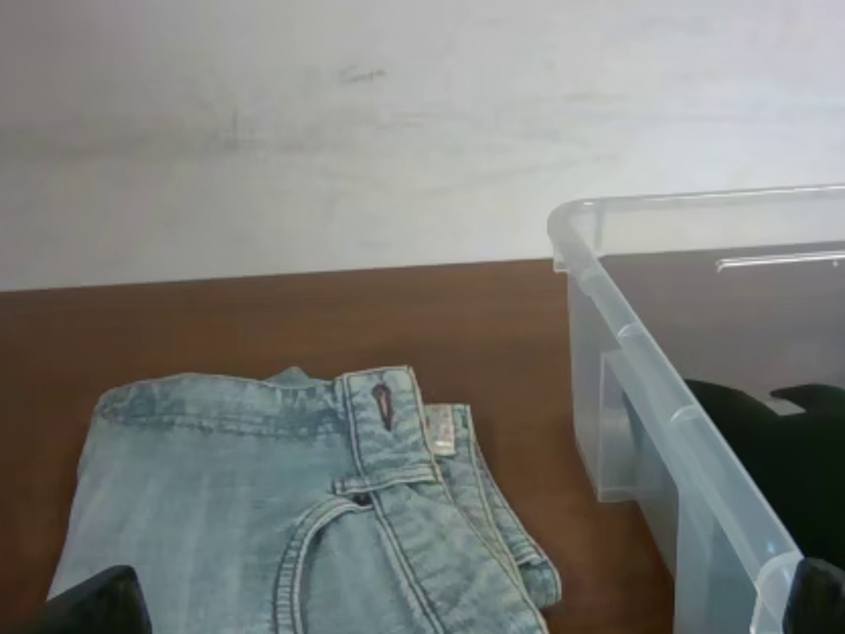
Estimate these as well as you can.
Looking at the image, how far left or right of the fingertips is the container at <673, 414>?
Close to 5.9 centimetres to the right.
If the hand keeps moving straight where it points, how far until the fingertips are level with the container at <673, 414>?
Something like 9.6 centimetres.
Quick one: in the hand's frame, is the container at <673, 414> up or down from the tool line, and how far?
Go 2.5 centimetres down.
